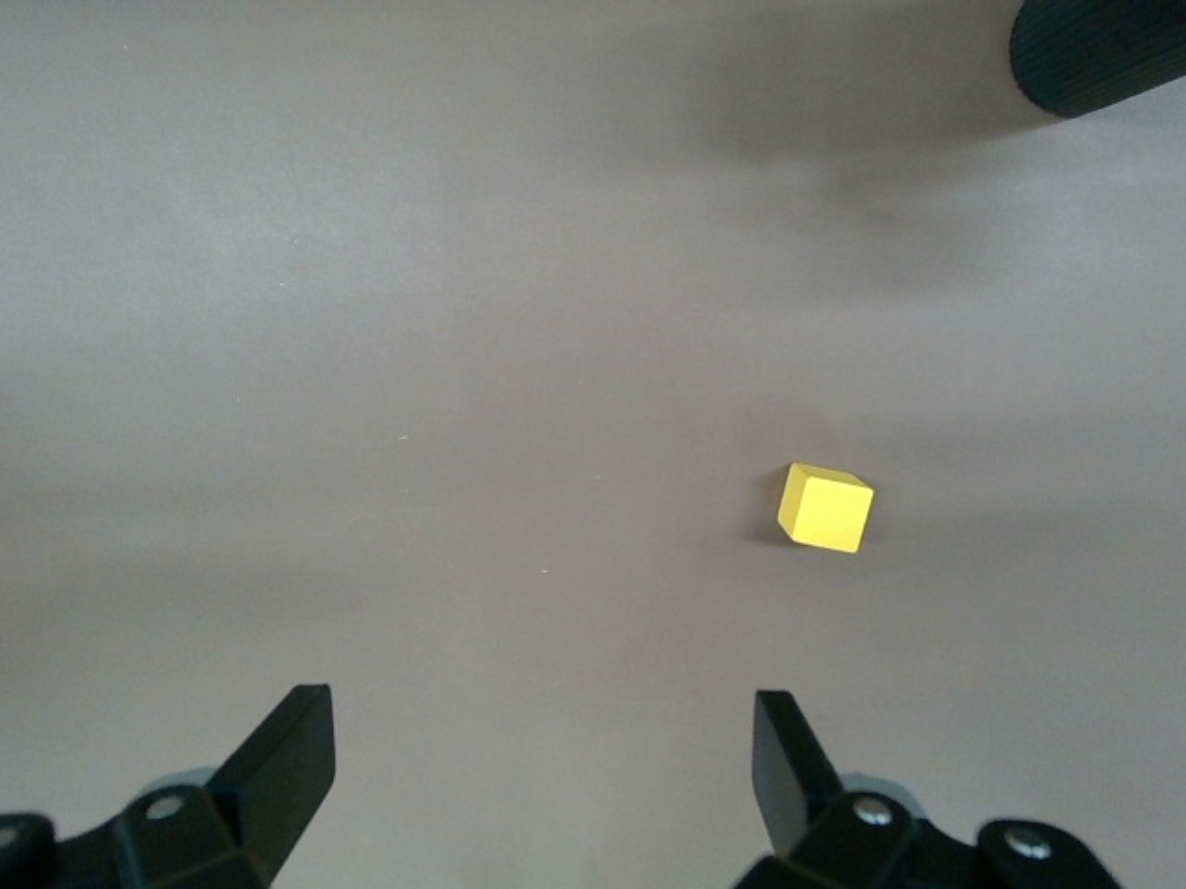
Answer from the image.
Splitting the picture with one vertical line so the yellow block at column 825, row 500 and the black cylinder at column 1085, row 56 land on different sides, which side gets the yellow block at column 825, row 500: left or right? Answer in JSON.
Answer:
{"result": "left"}
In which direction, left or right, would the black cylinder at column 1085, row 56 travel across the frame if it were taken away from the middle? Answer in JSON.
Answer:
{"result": "right"}
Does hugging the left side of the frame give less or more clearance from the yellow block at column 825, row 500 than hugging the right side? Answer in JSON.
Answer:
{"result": "more"}
